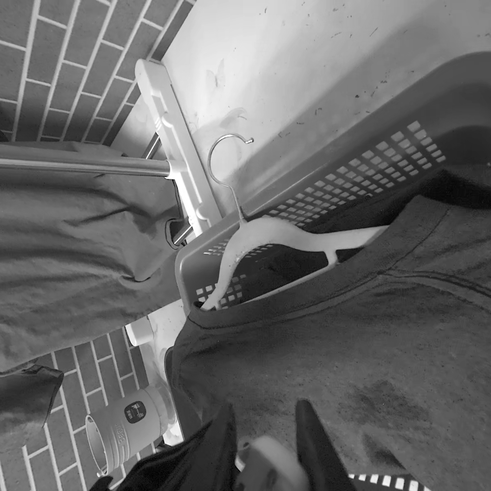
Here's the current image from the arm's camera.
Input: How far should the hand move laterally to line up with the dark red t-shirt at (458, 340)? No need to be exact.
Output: To line the gripper up with the dark red t-shirt at (458, 340), it needs to move 4 inches right.
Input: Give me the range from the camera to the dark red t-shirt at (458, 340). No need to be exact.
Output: The camera sees the dark red t-shirt at (458, 340) at a depth of 6 inches.
